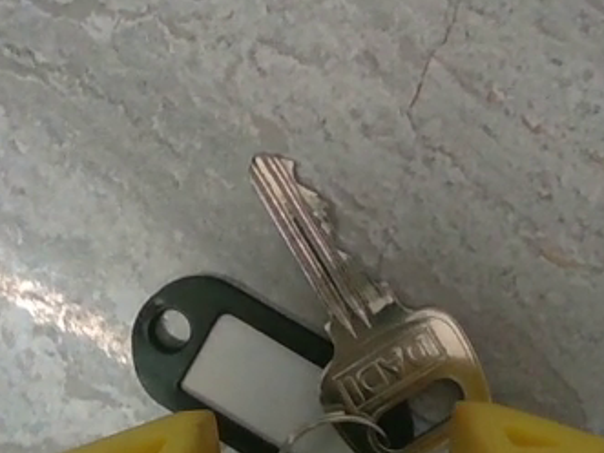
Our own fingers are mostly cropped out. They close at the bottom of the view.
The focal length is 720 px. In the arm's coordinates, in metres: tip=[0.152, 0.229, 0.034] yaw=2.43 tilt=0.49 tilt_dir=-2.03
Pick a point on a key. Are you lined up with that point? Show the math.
Key: pixel (395, 349)
Where the gripper would land: (348, 405)
Offset right in the image ≈ 0.008 m
Offset up in the image ≈ 0.008 m
Image right, in the arm's axes = (cos(yaw), sin(yaw)) = (cos(2.43), sin(2.43)) = (-0.757, 0.653)
Image up, in the arm's axes = (-sin(yaw), cos(yaw)) = (-0.653, -0.757)
Move = offset right * image right + offset up * image up = 0.008 * (-0.757, 0.653) + 0.008 * (-0.653, -0.757) = (-0.011, -0.001) m
New position = tip + move = (0.152, 0.229) + (-0.011, -0.001) = (0.141, 0.228) m
Length of the move = sqrt((-0.011)^2 + (-0.001)^2) = 0.011 m
Lined up (within 0.02 m)? 0.011 < 0.02, so yes
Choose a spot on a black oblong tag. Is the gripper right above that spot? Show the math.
Black oblong tag: pixel (201, 298)
Where the gripper would land: (348, 405)
Offset right in the image ≈ -0.024 m
Offset up in the image ≈ 0.015 m
Image right, in the arm's axes = (cos(yaw), sin(yaw)) = (cos(2.43), sin(2.43)) = (-0.757, 0.653)
Image up, in the arm's axes = (-sin(yaw), cos(yaw)) = (-0.653, -0.757)
Move = offset right * image right + offset up * image up = -0.024 * (-0.757, 0.653) + 0.015 * (-0.653, -0.757) = (0.008, -0.027) m
New position = tip + move = (0.152, 0.229) + (0.008, -0.027) = (0.160, 0.202) m
Length of the move = sqrt(0.008^2 + (-0.027)^2) = 0.028 m
Lined up (within 0.02 m)? 0.028 >= 0.02, so no
